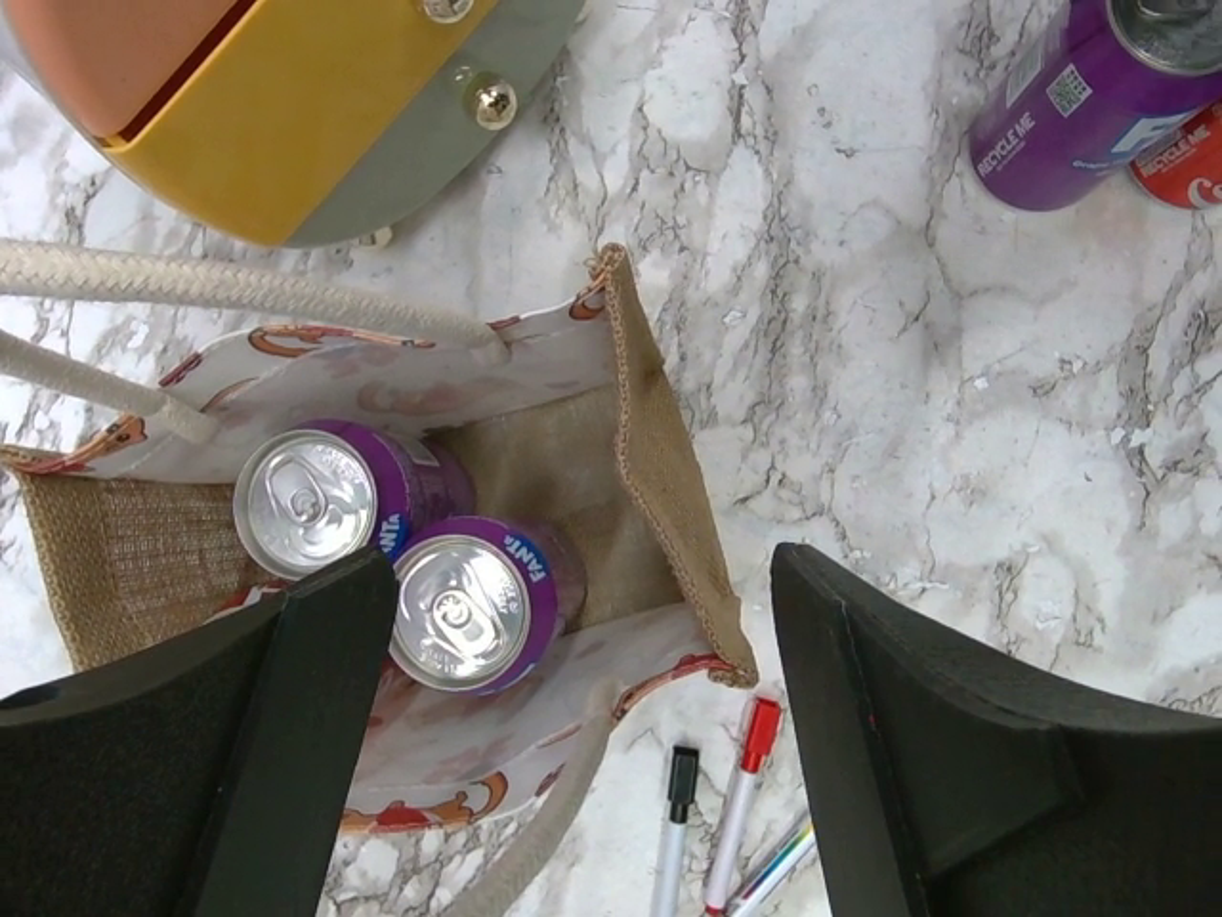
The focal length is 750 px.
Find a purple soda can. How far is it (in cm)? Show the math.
Location: (489, 591)
Edges: (478, 692), (496, 523)
Size in pixels = sqrt((496 - 478)**2 + (692 - 523)**2) = 170 px
Physical size ~ 5.9 cm
Distance = focal length * physical size / size in pixels = 750 * 5.9 / 170 = 26.0 cm
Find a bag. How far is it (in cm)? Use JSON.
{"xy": [554, 405], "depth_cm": 37.6}
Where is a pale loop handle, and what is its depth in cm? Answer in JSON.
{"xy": [197, 285], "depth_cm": 14.7}
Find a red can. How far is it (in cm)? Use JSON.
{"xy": [1177, 170], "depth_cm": 33.7}
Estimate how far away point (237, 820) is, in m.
0.088
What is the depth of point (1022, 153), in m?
0.318
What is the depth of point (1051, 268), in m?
0.359
